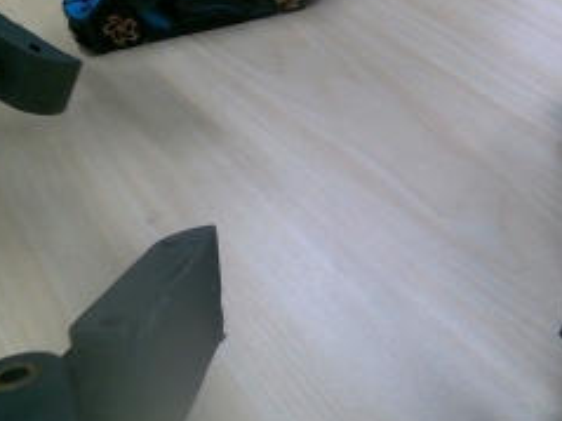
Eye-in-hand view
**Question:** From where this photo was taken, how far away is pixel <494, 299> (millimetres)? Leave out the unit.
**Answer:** 157

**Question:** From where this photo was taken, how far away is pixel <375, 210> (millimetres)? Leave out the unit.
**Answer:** 188

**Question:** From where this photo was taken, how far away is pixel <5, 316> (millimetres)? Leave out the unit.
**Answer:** 193

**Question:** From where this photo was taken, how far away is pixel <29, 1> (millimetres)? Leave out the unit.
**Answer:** 339

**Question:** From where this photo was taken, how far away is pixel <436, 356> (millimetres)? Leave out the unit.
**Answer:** 150

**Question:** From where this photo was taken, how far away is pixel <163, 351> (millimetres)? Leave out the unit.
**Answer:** 76

